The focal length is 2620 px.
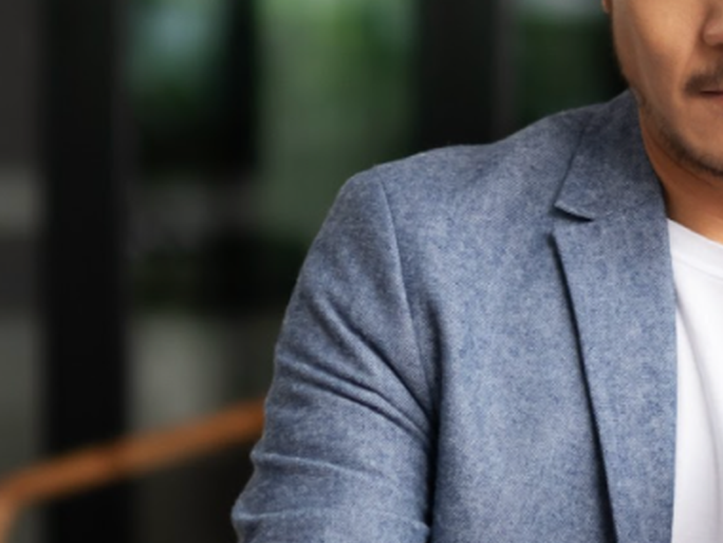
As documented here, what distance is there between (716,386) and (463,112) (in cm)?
293

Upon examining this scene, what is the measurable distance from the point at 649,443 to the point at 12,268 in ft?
12.3

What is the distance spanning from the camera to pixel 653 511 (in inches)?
72.6

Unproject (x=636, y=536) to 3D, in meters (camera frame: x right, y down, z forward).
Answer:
(0.19, 0.18, 1.84)

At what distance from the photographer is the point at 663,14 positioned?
69.7 inches

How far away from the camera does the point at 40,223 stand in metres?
5.31

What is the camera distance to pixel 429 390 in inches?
73.1

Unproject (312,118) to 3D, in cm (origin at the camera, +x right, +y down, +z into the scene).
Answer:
(-10, -30, 507)

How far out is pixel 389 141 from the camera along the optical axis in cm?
494

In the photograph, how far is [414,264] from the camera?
6.12ft

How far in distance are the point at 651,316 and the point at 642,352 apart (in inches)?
1.1

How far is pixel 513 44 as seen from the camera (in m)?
4.79

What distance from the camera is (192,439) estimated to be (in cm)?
478

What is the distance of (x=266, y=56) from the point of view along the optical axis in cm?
510

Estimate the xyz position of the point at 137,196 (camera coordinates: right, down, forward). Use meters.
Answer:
(-0.44, -0.15, 5.20)

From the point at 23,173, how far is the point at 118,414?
617 millimetres

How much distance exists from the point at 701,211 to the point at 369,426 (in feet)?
1.02

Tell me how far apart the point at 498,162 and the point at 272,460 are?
1.01ft
